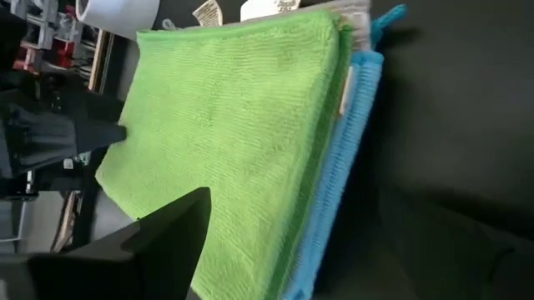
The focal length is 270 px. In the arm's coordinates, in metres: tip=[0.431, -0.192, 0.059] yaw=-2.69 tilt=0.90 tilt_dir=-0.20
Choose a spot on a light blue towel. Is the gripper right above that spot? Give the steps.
Light blue towel: at (365, 62)
Going straight down, the gripper lands at: (328, 196)
Error right in the picture ~ 0.021 m
Error up in the picture ~ 0.060 m
Picture right, in the arm's axes = (cos(yaw), sin(yaw)) = (cos(-2.69), sin(-2.69)) = (-0.900, -0.436)
Picture up, in the arm's axes = (-sin(yaw), cos(yaw)) = (0.436, -0.900)
Move = error right * picture right + error up * picture up = 0.021 * (-0.900, -0.436) + 0.060 * (0.436, -0.900) = (0.007, -0.063) m
Goal = tip + move = (0.431, -0.192) + (0.007, -0.063) = (0.438, -0.255) m
Length of the move = sqrt(0.007**2 + (-0.063)**2) = 0.063 m
Lined up (within 0.02 m)? 0.063 >= 0.02, so no
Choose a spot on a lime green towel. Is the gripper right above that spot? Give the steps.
Lime green towel: at (229, 116)
Going straight down, the gripper lands at: (328, 196)
Error right in the picture ~ -0.053 m
Error up in the picture ~ 0.045 m
Picture right, in the arm's axes = (cos(yaw), sin(yaw)) = (cos(-2.69), sin(-2.69)) = (-0.900, -0.436)
Picture up, in the arm's axes = (-sin(yaw), cos(yaw)) = (0.436, -0.900)
Move = error right * picture right + error up * picture up = -0.053 * (-0.900, -0.436) + 0.045 * (0.436, -0.900) = (0.067, -0.017) m
Goal = tip + move = (0.431, -0.192) + (0.067, -0.017) = (0.498, -0.209) m
Length of the move = sqrt(0.067**2 + (-0.017)**2) = 0.069 m
Lined up (within 0.02 m)? 0.069 >= 0.02, so no
